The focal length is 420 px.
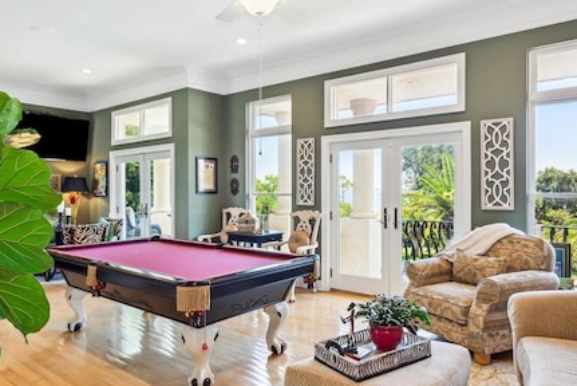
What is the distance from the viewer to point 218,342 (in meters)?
3.64

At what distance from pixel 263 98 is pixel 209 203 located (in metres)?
1.83

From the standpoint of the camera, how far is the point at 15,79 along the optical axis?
7209 mm

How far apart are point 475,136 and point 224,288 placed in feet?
10.3

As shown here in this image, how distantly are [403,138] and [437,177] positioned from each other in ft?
2.00

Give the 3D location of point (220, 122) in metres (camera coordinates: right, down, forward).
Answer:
(-1.08, -1.12, 6.84)

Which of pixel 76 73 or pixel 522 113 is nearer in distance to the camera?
pixel 522 113

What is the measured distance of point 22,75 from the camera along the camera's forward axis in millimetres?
6967

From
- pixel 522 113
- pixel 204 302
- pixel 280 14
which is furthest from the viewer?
pixel 522 113

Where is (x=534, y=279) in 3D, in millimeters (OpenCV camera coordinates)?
(1857, 651, 3118)

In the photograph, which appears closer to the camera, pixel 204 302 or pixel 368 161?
pixel 204 302

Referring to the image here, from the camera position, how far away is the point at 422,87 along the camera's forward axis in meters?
4.83

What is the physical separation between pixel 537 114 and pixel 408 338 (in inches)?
117

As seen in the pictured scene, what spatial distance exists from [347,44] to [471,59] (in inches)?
60.3

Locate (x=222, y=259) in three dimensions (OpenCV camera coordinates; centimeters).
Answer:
(-53, 54, 347)

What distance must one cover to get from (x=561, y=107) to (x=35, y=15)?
537cm

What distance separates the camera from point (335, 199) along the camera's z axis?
5529 mm

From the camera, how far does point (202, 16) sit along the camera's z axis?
4494mm

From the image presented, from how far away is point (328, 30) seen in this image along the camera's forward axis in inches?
189

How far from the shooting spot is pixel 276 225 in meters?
6.31

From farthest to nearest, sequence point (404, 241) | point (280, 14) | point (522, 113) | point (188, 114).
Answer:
1. point (188, 114)
2. point (404, 241)
3. point (522, 113)
4. point (280, 14)

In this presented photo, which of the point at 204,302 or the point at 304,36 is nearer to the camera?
the point at 204,302

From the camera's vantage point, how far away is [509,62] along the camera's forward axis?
4.12 meters
